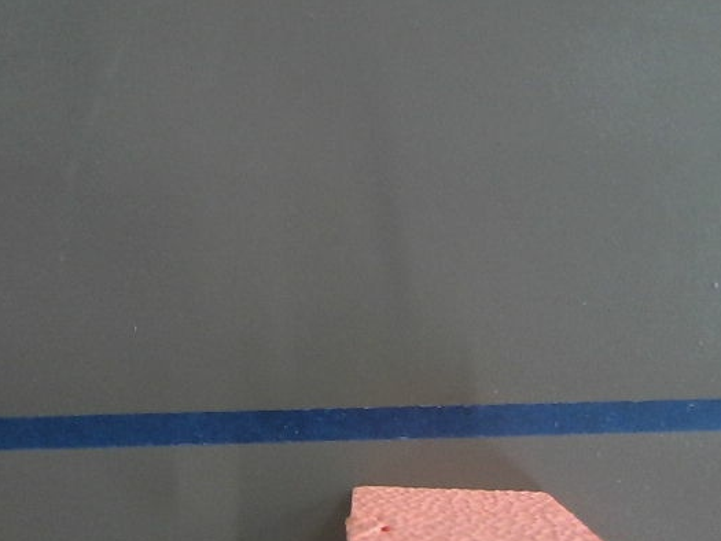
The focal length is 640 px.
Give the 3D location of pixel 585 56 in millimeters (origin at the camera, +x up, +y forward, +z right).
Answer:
(70, 207, 74)

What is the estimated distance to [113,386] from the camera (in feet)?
0.641

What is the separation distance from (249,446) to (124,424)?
0.124ft

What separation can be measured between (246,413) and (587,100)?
0.146 metres

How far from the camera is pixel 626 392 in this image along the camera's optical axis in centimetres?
19.4

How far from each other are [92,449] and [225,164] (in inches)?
3.73

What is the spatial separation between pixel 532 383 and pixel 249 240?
0.322 ft

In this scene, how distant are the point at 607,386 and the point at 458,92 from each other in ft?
0.342

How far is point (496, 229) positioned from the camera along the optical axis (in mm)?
200

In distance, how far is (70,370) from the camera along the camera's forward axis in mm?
196

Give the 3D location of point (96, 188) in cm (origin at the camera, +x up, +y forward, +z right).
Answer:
(2.5, 20.3, -8.2)

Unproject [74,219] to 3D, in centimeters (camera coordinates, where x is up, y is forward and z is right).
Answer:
(1.6, 20.2, -8.8)

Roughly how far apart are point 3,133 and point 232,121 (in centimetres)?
7.1

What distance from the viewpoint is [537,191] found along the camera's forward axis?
0.202 m

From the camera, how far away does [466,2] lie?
209 millimetres

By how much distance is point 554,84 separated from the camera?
0.675ft

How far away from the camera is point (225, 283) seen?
7.82 inches

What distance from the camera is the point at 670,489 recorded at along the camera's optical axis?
19.1 centimetres
